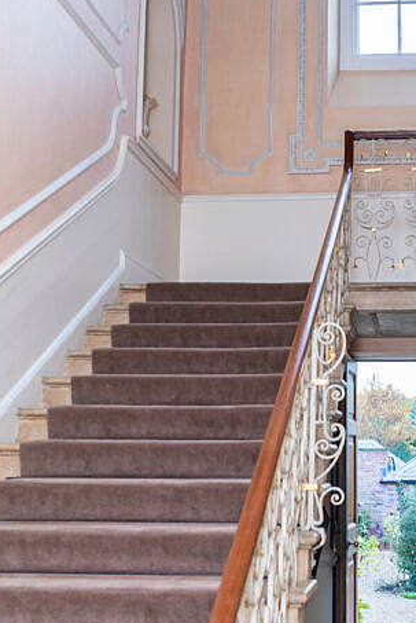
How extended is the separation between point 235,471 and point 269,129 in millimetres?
4471

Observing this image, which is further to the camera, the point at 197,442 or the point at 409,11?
the point at 409,11

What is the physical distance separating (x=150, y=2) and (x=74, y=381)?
3768 mm

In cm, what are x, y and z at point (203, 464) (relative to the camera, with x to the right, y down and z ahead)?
(-1, 68, 502)

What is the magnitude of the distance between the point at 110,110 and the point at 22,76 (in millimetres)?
1518

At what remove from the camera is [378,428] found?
54.1ft

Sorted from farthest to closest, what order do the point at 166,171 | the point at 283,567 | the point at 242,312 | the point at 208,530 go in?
the point at 166,171, the point at 242,312, the point at 208,530, the point at 283,567

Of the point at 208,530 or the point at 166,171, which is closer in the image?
the point at 208,530

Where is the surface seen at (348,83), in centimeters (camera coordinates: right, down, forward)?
(117, -191, 897)

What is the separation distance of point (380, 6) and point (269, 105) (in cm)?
148

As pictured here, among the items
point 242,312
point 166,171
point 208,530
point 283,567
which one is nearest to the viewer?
point 283,567

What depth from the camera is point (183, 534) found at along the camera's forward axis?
4409 millimetres

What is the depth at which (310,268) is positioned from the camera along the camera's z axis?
858cm

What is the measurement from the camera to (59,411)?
545 centimetres

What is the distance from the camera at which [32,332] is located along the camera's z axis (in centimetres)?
566

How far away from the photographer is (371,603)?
14970 millimetres

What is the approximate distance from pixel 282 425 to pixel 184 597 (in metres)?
0.95

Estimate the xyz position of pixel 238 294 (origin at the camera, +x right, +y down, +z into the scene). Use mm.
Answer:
(198, -110, 7142)

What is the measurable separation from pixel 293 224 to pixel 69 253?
290 cm

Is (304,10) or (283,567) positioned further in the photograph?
(304,10)

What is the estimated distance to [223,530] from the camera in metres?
4.44

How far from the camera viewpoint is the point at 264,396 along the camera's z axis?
564 cm

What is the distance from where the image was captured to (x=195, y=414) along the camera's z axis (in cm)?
535
